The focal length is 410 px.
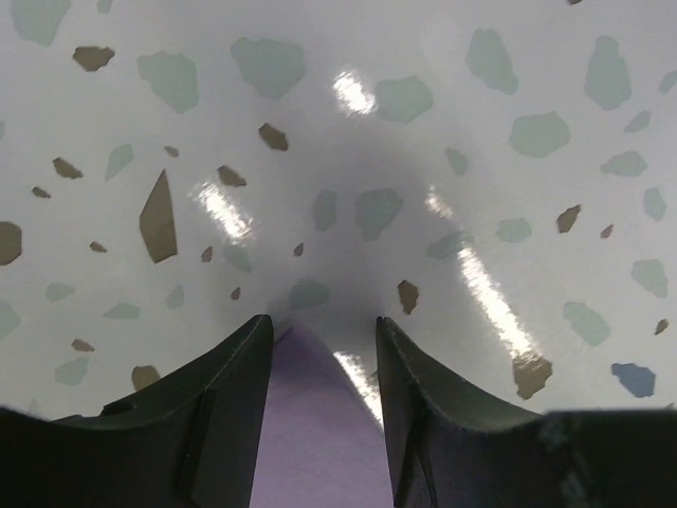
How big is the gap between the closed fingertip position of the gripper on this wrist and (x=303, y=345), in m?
0.01

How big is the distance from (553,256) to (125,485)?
0.14 m

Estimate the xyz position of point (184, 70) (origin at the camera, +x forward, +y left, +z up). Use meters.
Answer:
(0.133, 0.052, 0.061)

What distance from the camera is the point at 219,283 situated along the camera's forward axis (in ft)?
0.49

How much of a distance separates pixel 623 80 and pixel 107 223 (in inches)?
7.04

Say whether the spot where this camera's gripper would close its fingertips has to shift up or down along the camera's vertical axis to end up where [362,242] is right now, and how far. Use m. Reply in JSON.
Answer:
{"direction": "up", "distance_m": 0.029}

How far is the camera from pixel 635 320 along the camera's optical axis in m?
0.15

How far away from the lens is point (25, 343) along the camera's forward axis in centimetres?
16.2

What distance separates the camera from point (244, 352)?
0.11 m

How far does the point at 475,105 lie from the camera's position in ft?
0.43

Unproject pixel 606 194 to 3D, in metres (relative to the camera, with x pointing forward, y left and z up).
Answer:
(0.136, -0.087, 0.021)

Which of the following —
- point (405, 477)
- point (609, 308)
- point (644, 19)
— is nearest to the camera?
point (405, 477)

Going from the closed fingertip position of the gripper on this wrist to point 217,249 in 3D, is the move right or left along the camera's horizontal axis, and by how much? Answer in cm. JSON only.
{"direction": "left", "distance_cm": 3.8}

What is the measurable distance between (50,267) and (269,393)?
95 mm

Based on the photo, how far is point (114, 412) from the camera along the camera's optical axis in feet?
0.23

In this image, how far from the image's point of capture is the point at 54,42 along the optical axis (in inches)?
5.24

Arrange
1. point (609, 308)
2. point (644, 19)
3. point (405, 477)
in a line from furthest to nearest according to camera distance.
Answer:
point (609, 308) > point (644, 19) > point (405, 477)

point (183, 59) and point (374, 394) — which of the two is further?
point (374, 394)

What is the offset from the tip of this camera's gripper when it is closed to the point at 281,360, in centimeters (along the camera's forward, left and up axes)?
(0.9, 1.6, -1.5)

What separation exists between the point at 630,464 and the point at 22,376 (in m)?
0.21

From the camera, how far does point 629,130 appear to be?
130 mm

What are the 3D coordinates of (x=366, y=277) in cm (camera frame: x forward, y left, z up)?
(14.7, -0.8, -0.7)

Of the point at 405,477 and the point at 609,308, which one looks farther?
the point at 609,308

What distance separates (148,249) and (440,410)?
12.2 cm

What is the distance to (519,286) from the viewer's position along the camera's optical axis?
145 mm

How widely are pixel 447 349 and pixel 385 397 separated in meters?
0.05
